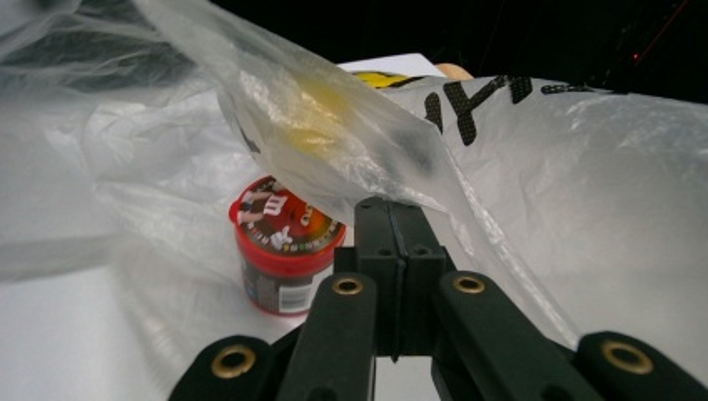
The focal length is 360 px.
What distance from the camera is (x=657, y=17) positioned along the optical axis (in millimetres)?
1349

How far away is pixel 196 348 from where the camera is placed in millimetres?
220

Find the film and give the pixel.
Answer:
(334, 126)

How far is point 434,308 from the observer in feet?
0.23

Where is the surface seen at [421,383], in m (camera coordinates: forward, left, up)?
(0.229, -0.043, -0.116)

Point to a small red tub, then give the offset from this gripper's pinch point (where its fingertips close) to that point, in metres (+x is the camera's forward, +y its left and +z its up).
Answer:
(284, 246), offset (0.079, 0.045, -0.018)

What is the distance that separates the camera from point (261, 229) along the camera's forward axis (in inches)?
7.69

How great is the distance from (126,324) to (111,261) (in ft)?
0.16

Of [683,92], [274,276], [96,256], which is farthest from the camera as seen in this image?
[683,92]

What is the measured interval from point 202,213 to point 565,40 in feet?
4.78

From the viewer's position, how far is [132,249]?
0.26 metres

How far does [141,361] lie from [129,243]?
8.8 centimetres

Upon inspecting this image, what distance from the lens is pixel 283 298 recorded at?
0.718ft

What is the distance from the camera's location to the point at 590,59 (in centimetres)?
131.4

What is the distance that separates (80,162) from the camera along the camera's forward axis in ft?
0.93

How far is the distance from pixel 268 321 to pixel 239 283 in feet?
0.11

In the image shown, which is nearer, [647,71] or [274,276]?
[274,276]

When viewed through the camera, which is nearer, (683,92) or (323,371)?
(323,371)

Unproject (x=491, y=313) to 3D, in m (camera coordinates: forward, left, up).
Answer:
(0.061, -0.023, -0.019)
